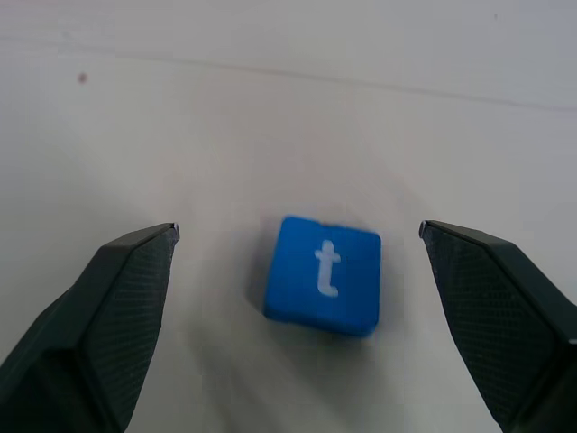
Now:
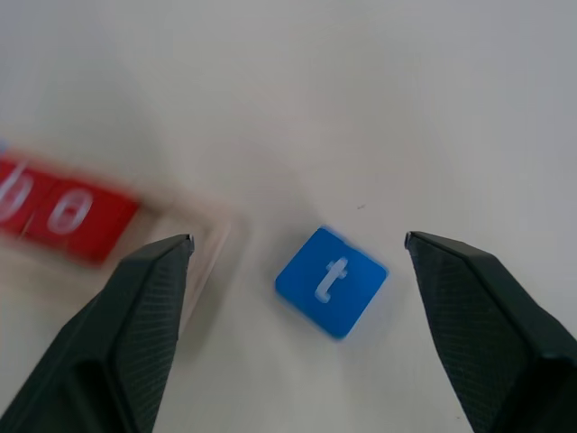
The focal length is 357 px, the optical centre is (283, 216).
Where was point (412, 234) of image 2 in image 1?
on the gripper
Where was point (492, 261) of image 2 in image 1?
on the gripper
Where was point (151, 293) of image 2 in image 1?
on the gripper
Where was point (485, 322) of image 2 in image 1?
on the gripper
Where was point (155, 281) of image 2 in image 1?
on the gripper
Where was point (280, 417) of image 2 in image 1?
out of view
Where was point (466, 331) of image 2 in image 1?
on the gripper
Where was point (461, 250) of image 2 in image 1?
on the gripper
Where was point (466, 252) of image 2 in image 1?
on the gripper
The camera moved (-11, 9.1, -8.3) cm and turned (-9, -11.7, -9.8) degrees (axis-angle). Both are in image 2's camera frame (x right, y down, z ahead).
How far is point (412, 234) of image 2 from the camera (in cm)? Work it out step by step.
Match in image 1: it moves with the camera, so can't triangulate
Depth by eye ≈ 10.2 cm
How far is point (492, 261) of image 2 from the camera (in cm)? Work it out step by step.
Match in image 1: it moves with the camera, so can't triangulate
Depth by eye ≈ 7.4 cm
